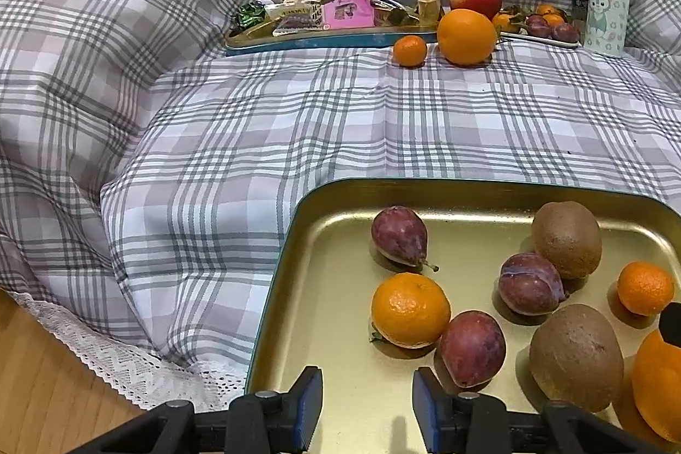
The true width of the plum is 4 cm.
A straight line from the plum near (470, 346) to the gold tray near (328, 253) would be 13 cm long.
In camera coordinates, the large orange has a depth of 16 cm.
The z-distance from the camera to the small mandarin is 40 cm.
